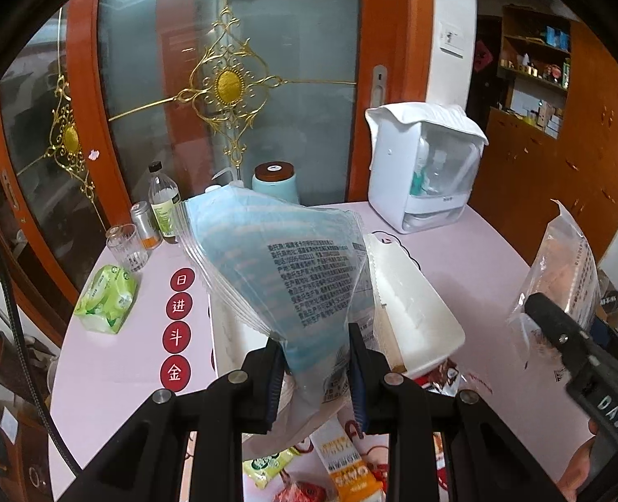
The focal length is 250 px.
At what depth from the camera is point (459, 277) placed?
47.5 cm

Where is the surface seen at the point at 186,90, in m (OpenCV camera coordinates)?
(-0.265, -0.353, 0.423)

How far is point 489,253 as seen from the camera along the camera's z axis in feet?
1.770

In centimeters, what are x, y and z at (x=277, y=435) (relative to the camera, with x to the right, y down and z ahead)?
(-1.6, 9.3, 10.3)

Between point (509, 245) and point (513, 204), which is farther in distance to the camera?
point (513, 204)

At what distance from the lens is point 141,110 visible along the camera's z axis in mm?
415

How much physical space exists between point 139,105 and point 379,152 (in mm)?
564

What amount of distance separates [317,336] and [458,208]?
2.083ft

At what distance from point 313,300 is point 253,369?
0.039 meters

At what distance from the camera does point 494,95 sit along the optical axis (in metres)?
1.528

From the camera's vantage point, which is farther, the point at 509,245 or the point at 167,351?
the point at 509,245

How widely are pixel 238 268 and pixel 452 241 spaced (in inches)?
24.20

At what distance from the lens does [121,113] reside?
15.71 inches

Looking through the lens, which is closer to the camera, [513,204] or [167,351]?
[167,351]

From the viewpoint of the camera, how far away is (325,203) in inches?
28.48

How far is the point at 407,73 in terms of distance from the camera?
0.473 metres

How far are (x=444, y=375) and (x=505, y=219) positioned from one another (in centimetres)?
202.1

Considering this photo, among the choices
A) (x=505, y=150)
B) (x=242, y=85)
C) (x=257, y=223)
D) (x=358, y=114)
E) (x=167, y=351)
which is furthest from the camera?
(x=505, y=150)

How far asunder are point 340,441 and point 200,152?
2.039 ft

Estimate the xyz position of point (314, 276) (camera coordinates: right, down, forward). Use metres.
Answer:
(0.002, 0.011, 0.112)

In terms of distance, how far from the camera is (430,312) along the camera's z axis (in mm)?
345

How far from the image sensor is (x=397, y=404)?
62 mm

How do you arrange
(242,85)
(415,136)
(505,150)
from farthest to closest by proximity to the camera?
(505,150) → (242,85) → (415,136)
